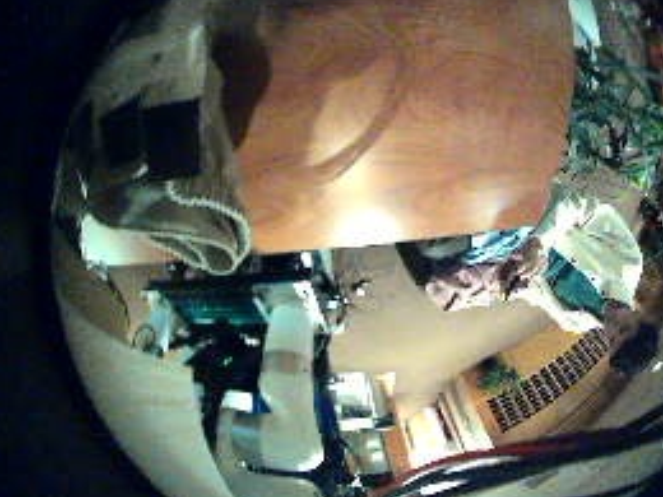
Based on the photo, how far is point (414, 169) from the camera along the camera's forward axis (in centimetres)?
20.6

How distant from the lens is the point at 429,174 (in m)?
0.207

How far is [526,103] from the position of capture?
0.396 ft

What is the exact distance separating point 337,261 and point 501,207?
3.422ft

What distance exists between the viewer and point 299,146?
0.203m

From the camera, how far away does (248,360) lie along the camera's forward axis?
1.591ft

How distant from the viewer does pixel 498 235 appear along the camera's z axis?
387mm

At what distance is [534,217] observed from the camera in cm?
22.4

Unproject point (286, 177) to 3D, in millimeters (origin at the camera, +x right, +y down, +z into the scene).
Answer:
(-56, -83, 225)

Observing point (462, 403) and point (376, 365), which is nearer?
point (376, 365)

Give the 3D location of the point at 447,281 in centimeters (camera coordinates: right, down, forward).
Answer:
(32.6, 10.3, 47.8)

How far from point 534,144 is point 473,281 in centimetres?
41.7

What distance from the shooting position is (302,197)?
0.240 meters

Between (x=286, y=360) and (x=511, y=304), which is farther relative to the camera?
(x=511, y=304)

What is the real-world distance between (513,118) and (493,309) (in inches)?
97.52

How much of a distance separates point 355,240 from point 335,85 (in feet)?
0.644

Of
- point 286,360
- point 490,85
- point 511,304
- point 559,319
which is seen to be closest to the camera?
point 490,85

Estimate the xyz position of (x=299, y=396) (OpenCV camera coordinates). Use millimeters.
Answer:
(-66, 230, 268)

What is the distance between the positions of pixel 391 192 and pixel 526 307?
322.6 cm

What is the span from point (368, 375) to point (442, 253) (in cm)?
278.7

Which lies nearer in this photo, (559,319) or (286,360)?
(286,360)

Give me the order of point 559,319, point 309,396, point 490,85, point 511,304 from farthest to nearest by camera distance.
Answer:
1. point 511,304
2. point 559,319
3. point 309,396
4. point 490,85

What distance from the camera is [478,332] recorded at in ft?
6.570
